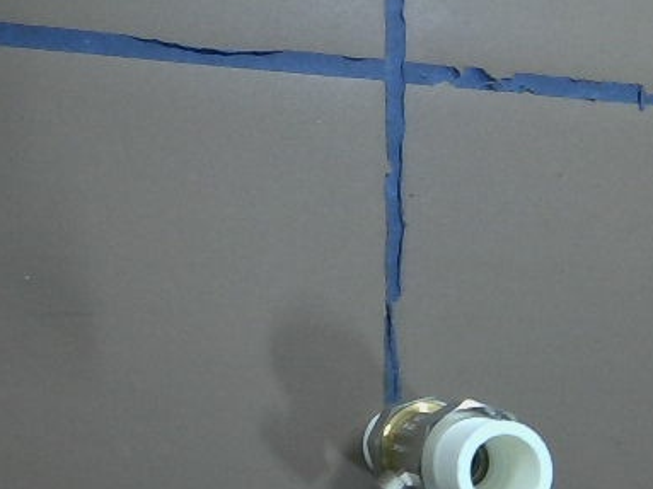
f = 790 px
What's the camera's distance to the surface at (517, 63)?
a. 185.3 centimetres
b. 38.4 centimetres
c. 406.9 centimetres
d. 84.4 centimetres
b
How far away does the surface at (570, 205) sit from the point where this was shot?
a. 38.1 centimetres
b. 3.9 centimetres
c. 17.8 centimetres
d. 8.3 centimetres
a
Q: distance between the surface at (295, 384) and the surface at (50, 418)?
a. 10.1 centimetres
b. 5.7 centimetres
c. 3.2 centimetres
a
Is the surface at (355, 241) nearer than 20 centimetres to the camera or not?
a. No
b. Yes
a
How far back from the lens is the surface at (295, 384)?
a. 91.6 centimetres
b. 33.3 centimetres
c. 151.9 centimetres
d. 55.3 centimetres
b
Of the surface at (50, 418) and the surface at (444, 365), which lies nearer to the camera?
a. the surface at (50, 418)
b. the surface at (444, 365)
a
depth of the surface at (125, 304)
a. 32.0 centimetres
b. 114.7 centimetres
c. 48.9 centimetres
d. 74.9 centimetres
a
